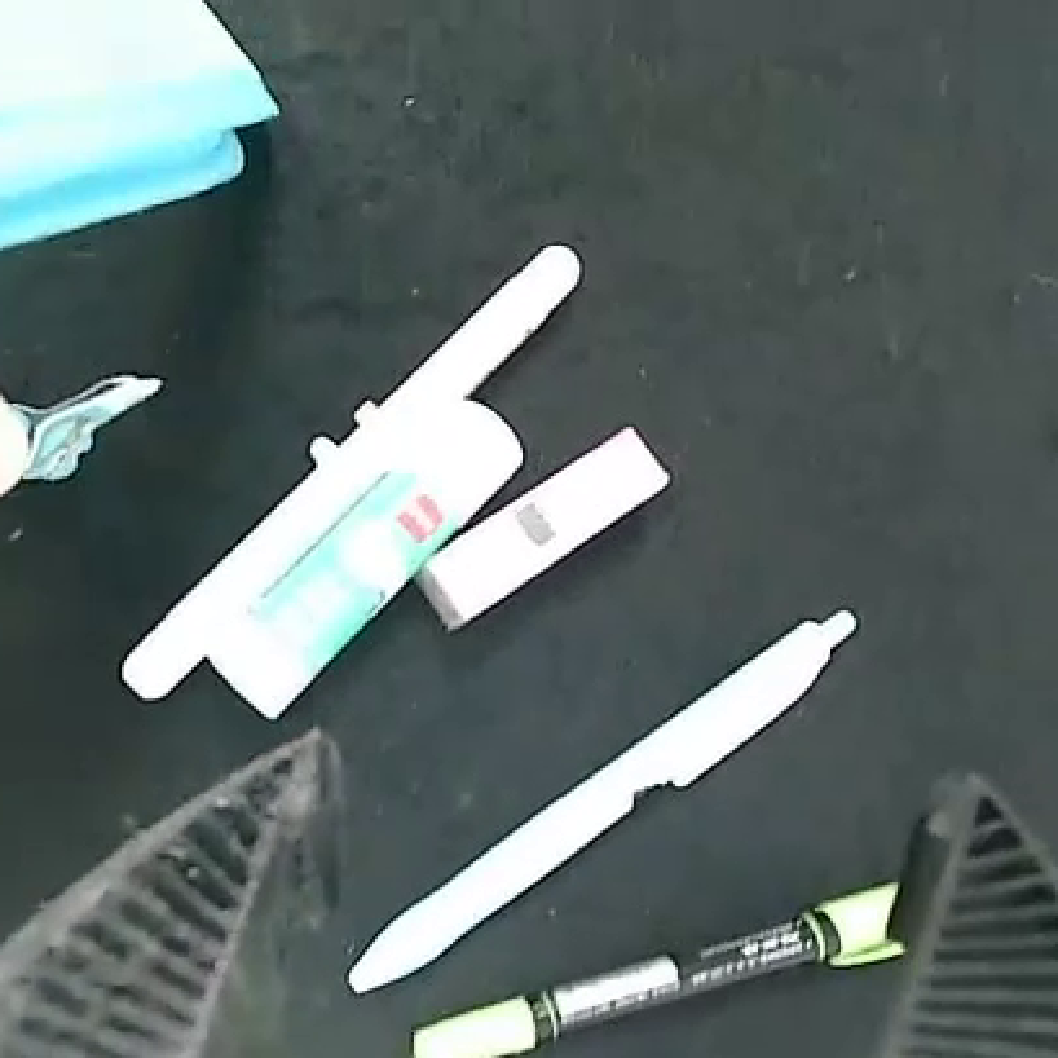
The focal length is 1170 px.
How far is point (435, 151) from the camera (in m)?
0.282
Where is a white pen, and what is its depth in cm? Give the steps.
Position in the image: (728, 715)
Edge pixels: (351, 987), (854, 624)
Span in the image = √((854 − 351)² + (987 − 624)²) = 620 px
True span ≈ 14.7 cm
Depth = focal length × true span / span in the image = 1170 × 14.7 / 620 = 27.7 cm
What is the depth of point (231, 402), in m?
0.265
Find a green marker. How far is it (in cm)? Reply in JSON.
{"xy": [842, 929], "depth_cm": 27.5}
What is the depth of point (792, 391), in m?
0.292
